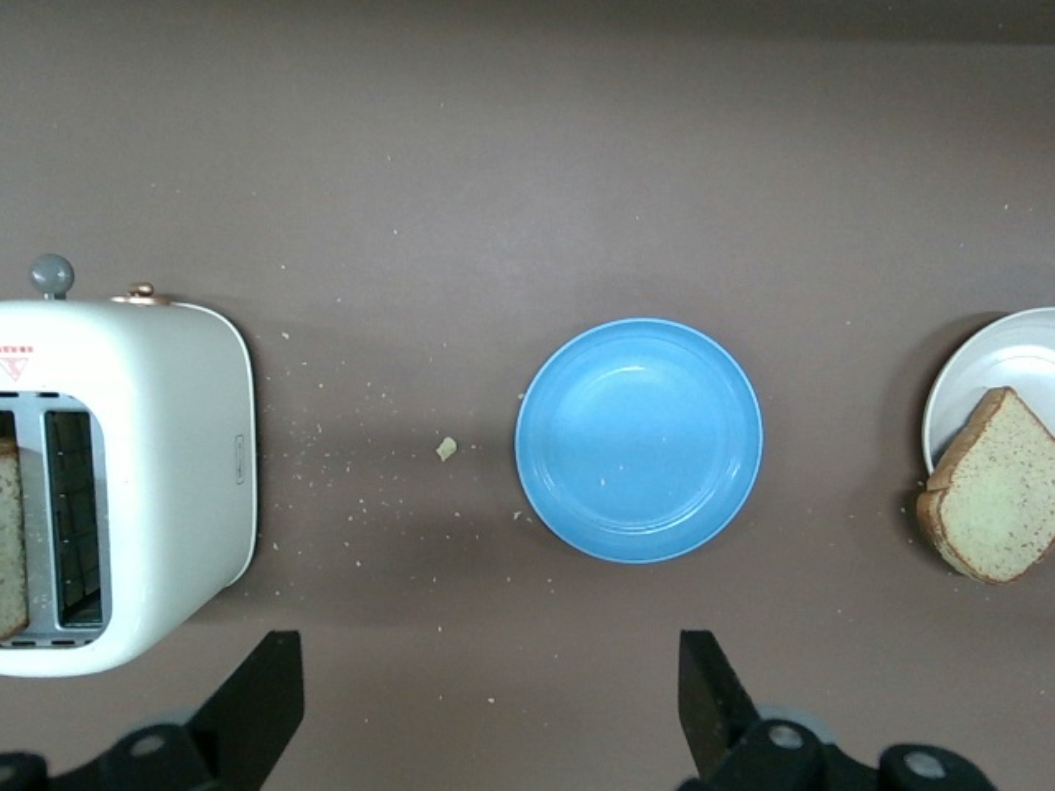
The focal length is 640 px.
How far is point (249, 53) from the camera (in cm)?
48.6
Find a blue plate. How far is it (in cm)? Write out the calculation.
Pixel: (638, 427)
Edges: (516, 440), (762, 440)
Apparent span = 762 − 516 = 246 px
Physical span ≈ 19.9 cm
Distance from the camera = focal length × physical span / apparent span = 640 × 19.9 / 246 = 51.8 cm
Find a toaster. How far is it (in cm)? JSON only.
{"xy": [129, 424], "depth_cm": 35.8}
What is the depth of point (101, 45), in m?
0.48
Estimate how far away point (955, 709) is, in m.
0.57
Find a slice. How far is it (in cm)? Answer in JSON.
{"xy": [986, 503], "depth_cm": 49.8}
